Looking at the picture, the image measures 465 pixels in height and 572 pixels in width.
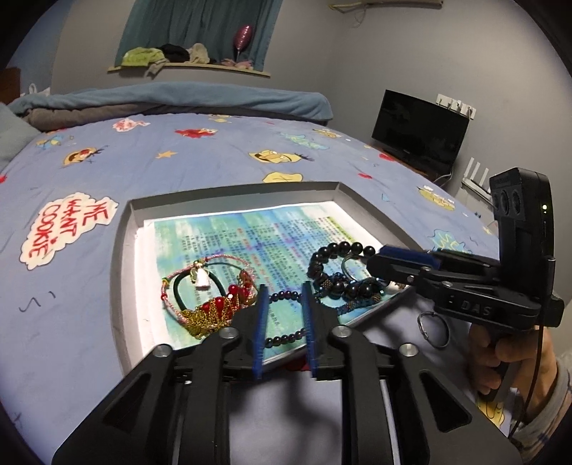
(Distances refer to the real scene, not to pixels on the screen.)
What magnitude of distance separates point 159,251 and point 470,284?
0.254m

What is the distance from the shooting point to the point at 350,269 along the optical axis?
0.226m

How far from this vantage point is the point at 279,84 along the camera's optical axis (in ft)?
6.384

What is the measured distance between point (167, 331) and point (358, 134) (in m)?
2.188

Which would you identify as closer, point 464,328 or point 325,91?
point 464,328

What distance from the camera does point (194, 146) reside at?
1.485ft

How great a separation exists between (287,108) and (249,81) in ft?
4.140

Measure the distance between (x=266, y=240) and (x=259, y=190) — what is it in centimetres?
7.1

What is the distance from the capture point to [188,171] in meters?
0.346

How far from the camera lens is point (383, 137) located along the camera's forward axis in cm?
146.3

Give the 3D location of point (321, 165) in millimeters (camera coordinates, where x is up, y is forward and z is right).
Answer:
(169, 498, 84)

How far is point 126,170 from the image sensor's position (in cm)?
30.9

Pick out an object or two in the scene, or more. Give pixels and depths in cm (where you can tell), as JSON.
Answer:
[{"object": "grey shallow tray", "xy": [123, 264], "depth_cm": 14.4}, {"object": "metal ring", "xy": [432, 327]}, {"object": "blue cartoon bedsheet", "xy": [201, 160], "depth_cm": 39.2}, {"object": "large black bead bracelet", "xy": [336, 250]}, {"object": "TV", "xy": [419, 132], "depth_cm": 119.6}, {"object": "small dark bead bracelet", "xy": [282, 297]}]

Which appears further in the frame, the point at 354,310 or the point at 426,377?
the point at 354,310

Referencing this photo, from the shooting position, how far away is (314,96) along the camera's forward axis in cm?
106.2

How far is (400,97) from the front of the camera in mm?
1236

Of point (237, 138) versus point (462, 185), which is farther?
point (462, 185)

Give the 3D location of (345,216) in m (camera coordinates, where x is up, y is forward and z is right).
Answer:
(0.030, 0.316, 0.086)
